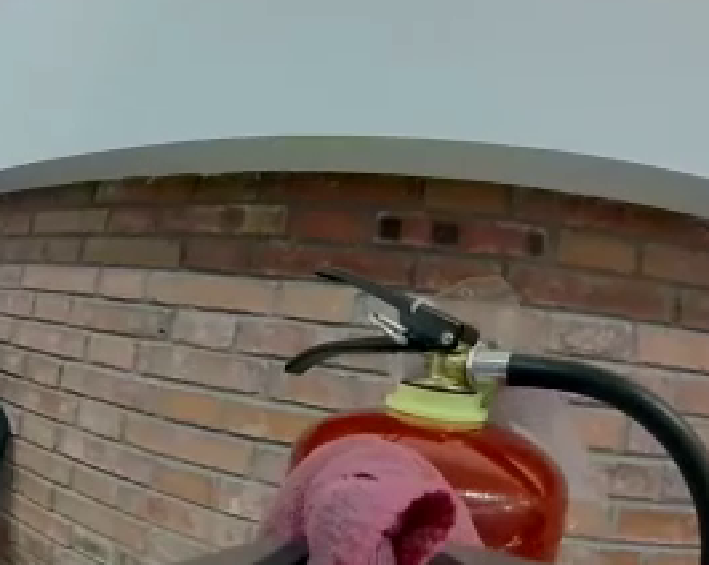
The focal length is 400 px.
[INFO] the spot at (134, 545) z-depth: 54 cm
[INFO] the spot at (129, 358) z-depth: 62 cm
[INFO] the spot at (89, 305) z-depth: 66 cm
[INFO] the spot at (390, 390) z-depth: 52 cm
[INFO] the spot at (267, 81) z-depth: 49 cm
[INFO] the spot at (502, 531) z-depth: 13 cm
